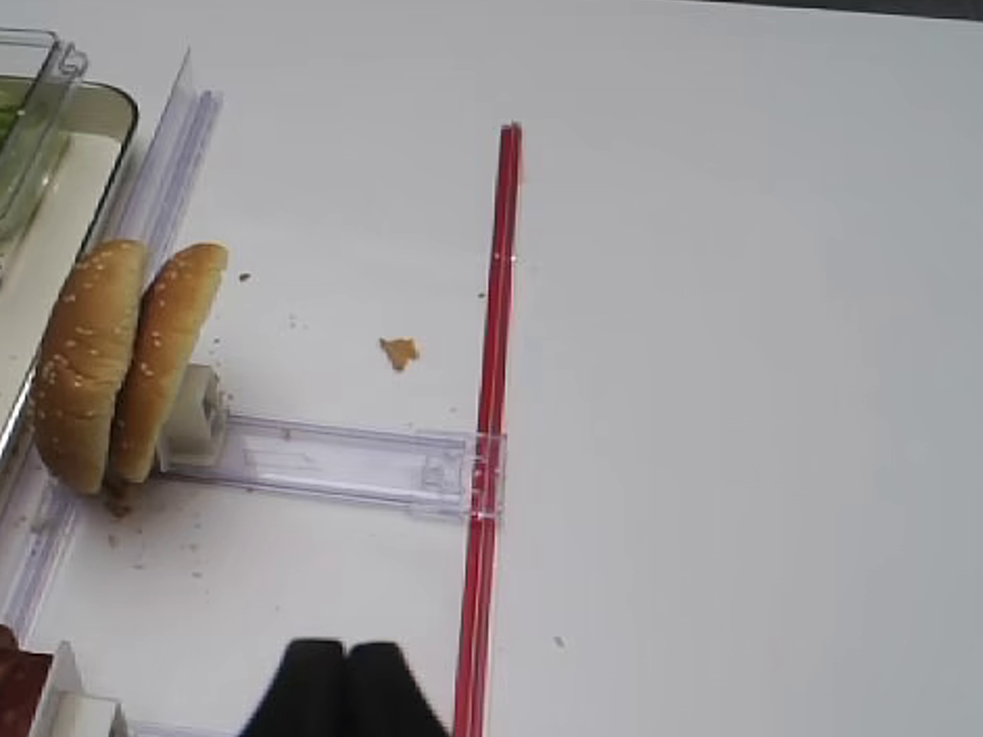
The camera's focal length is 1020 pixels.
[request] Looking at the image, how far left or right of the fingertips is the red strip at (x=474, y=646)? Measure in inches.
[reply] 1.8 to the right
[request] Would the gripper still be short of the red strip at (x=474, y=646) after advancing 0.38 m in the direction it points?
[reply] No.
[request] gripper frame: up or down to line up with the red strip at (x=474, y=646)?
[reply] down
